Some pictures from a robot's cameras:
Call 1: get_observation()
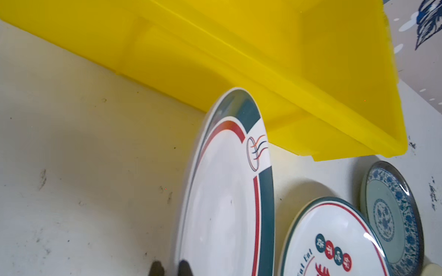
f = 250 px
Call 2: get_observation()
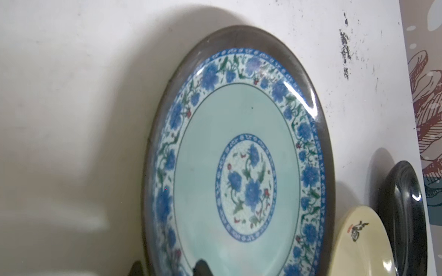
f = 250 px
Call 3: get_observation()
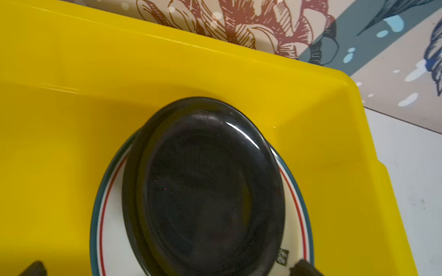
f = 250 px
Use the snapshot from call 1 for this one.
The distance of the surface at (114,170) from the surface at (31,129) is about six centimetres.
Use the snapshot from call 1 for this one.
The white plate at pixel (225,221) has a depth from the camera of seventeen centimetres.
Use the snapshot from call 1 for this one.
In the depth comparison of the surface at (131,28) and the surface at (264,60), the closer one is the surface at (131,28).
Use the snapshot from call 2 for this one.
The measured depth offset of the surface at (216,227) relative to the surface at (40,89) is six centimetres.
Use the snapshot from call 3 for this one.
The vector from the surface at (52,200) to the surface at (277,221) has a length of eighteen centimetres.
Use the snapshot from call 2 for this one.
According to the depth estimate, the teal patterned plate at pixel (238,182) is fourteen centimetres from the camera.
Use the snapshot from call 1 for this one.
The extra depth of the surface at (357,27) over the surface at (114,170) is fifteen centimetres.
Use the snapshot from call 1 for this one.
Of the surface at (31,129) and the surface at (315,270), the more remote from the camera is the surface at (315,270).
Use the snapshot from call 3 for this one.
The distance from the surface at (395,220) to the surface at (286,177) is eight centimetres.
